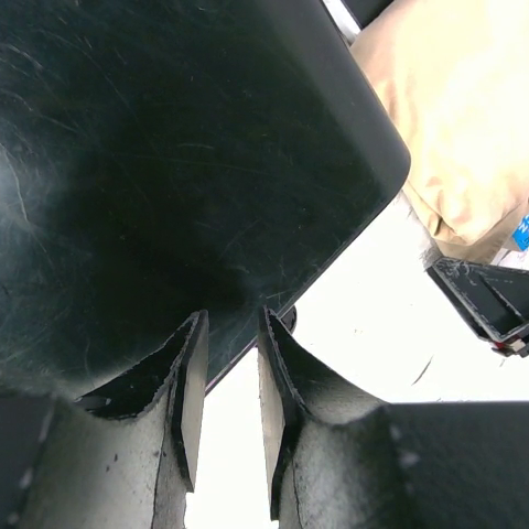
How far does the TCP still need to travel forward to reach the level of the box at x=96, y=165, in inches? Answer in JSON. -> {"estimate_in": 0.9}
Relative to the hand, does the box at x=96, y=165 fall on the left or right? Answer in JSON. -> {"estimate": "left"}
